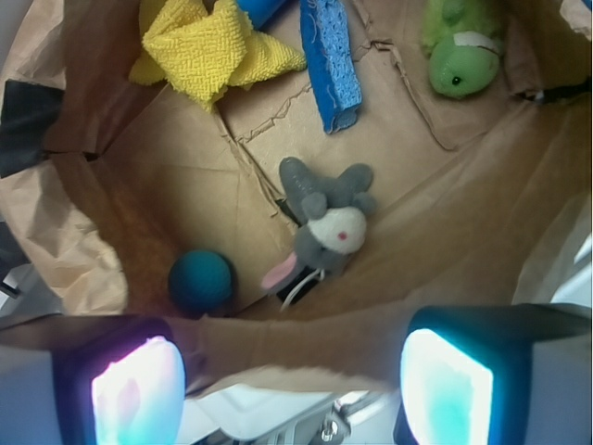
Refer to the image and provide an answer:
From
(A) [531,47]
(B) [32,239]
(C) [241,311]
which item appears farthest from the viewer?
(C) [241,311]

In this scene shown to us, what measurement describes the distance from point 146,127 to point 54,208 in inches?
4.02

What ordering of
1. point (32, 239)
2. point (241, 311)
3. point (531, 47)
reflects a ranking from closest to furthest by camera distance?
1. point (32, 239)
2. point (531, 47)
3. point (241, 311)

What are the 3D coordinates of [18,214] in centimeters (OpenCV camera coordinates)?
(-10.2, -0.5, 11.0)

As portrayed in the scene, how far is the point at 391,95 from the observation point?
180 millimetres

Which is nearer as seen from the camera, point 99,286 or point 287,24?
point 99,286

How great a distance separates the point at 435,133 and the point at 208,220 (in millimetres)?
155

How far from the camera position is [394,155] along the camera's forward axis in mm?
187

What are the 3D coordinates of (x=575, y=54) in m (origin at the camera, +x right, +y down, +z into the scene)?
(0.118, -0.070, 0.104)

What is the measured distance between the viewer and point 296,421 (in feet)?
0.78

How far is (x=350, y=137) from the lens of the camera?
18.8 cm

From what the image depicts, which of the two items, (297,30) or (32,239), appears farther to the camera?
(297,30)

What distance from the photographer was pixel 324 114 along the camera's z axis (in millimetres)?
174

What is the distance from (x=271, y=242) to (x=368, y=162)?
3.16 inches

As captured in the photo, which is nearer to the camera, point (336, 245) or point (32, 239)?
point (32, 239)

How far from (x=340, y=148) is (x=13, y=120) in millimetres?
162

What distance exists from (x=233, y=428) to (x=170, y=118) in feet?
0.82

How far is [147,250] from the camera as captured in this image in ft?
0.69

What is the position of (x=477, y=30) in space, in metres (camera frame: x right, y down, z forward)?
(0.101, -0.102, 0.146)

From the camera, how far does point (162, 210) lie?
215 mm

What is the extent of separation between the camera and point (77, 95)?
158 millimetres

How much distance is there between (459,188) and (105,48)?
21.8cm

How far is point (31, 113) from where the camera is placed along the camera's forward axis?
0.361 ft
